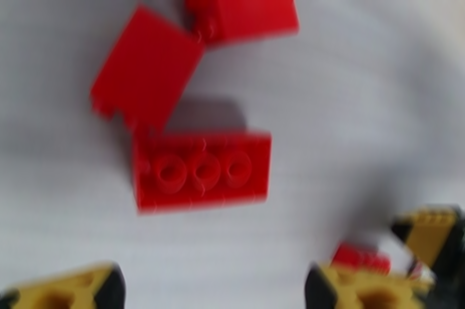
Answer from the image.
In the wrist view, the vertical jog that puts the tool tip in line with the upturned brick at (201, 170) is 8 mm up.
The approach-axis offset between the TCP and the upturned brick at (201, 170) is 58 mm.
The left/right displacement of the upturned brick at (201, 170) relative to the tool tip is 3 mm to the left.
